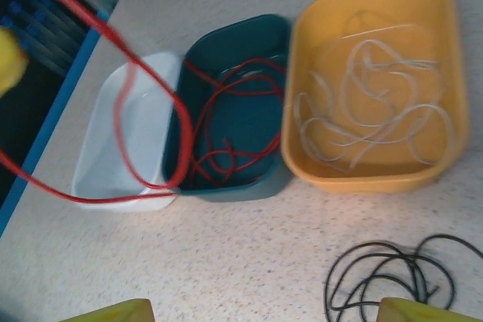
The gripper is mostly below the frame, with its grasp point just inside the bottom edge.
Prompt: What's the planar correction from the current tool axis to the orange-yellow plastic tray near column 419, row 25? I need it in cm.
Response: 18.4 cm to the right / 8.6 cm up

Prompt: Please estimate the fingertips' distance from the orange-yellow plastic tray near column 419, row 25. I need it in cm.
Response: Around 41.1 cm

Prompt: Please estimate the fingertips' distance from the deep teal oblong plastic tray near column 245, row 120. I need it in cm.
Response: Around 38.1 cm

